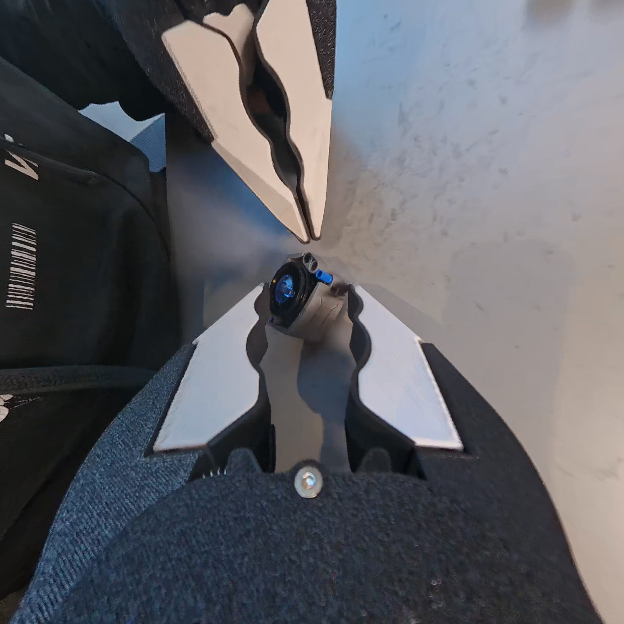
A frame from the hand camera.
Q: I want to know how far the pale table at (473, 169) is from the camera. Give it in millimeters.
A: 144 millimeters
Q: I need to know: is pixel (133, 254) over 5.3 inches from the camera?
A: yes
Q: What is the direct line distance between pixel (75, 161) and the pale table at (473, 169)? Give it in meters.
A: 0.246 meters
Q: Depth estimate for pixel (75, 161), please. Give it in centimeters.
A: 17.1 centimeters
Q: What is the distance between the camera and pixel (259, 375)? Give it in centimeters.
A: 8.0 centimeters
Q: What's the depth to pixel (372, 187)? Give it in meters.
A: 0.167 meters
